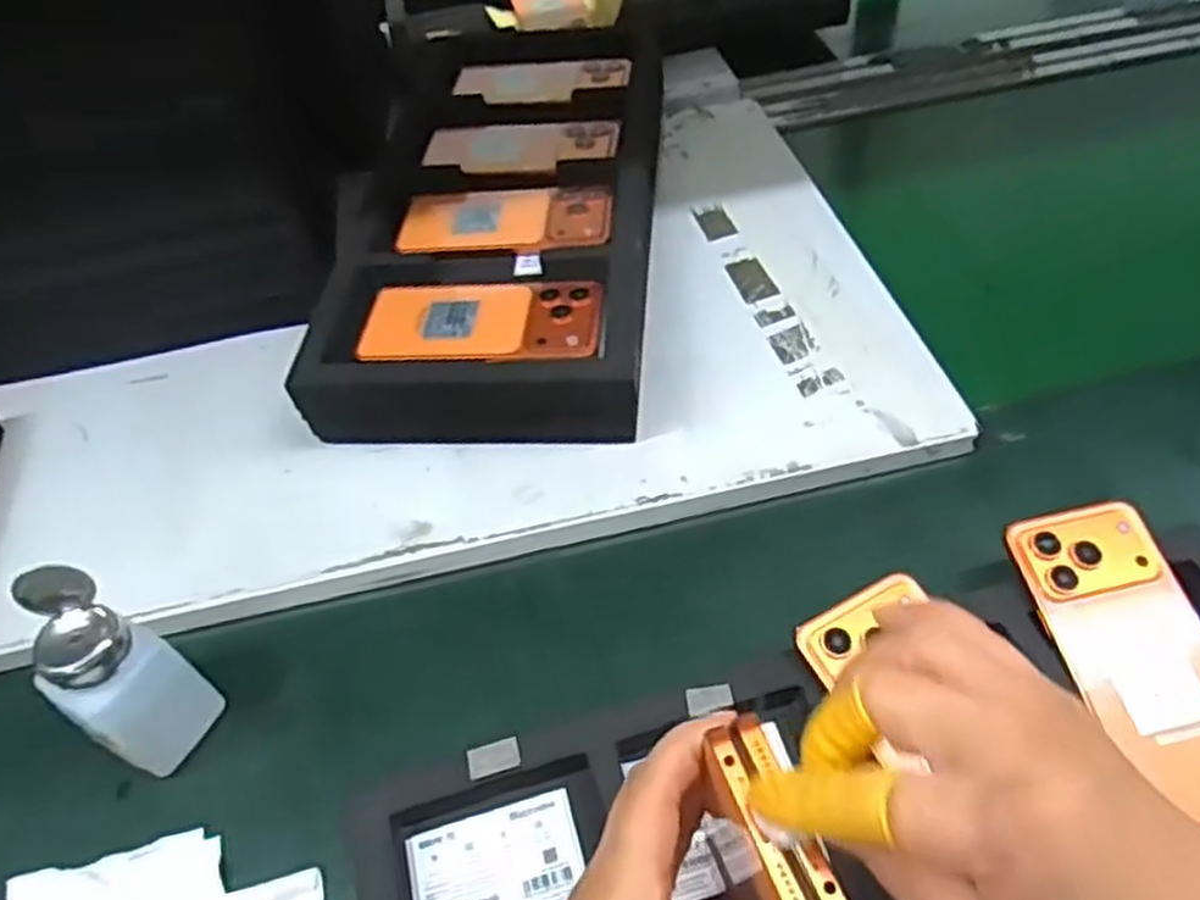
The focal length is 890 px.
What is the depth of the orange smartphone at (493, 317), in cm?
60.2
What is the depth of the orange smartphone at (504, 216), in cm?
68.3
